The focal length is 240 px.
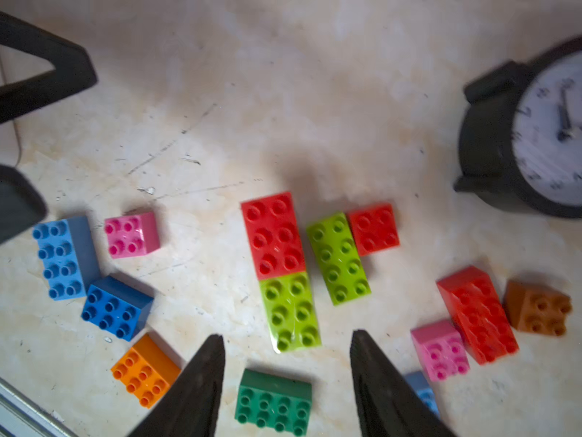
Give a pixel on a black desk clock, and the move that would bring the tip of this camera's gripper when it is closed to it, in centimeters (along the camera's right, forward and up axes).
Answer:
(557,128), offset (17.9, 7.1, 10.5)

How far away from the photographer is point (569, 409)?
0.718ft

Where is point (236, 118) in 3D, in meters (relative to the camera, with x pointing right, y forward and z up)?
(-0.045, 0.201, 0.077)

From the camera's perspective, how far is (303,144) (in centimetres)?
20.1

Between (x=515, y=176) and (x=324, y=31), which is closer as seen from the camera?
(x=515, y=176)

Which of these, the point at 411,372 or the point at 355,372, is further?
the point at 411,372

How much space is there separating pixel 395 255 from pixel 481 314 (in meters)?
0.072

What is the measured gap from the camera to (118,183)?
21.1cm

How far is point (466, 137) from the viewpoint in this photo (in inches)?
7.37

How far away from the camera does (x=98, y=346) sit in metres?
0.232

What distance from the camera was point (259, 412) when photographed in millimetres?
211

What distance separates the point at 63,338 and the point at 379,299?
0.301 m

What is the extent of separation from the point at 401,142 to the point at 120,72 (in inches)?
9.37

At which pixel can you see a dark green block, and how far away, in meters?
(274,401), 0.209 meters

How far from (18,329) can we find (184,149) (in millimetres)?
238

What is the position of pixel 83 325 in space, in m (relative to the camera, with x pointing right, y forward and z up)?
(-0.199, 0.230, -0.095)

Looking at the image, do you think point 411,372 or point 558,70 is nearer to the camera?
point 558,70

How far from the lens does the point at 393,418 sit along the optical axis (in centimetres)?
7.0

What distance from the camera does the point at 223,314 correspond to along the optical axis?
0.222m
